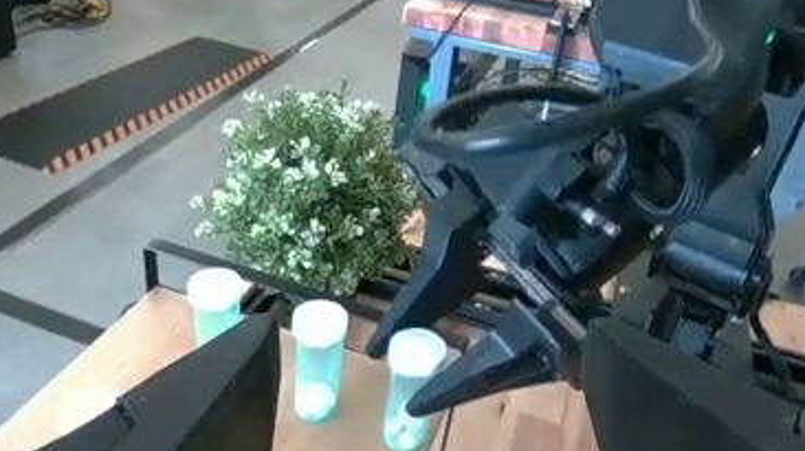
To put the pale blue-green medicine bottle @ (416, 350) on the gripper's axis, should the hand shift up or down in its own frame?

Down

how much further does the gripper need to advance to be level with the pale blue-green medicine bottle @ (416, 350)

About 20.2 centimeters

